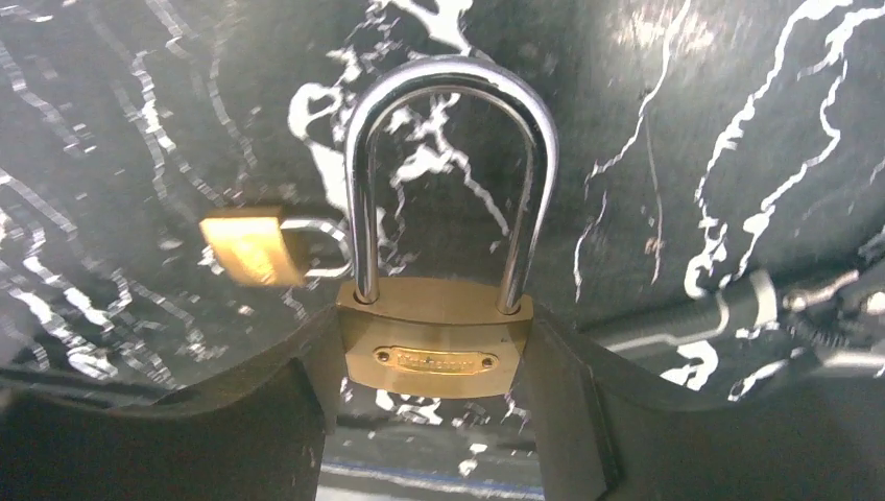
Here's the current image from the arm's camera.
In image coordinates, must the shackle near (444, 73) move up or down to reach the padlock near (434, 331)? down
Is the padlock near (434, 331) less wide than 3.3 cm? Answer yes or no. no
